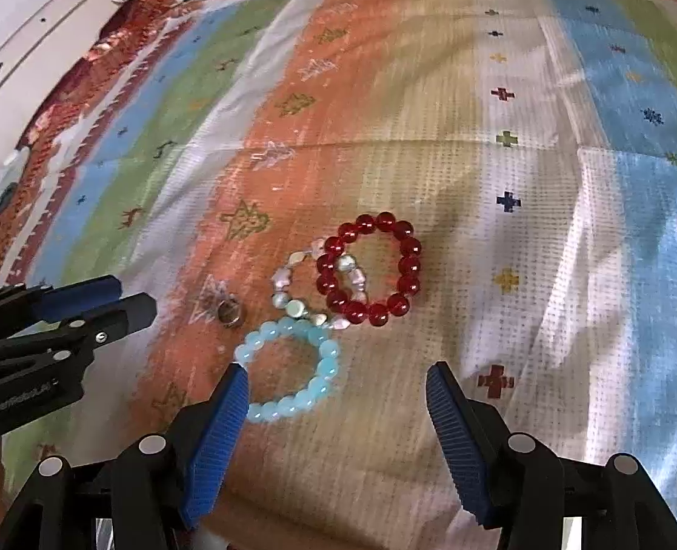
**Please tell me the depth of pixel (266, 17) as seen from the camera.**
17.9 inches

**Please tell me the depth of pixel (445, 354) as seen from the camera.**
7.7 inches

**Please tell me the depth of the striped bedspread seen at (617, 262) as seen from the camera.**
7.1 inches

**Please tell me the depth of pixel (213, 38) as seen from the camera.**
18.8 inches

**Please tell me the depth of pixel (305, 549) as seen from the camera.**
5.1 inches

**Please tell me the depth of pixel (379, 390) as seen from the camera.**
7.7 inches

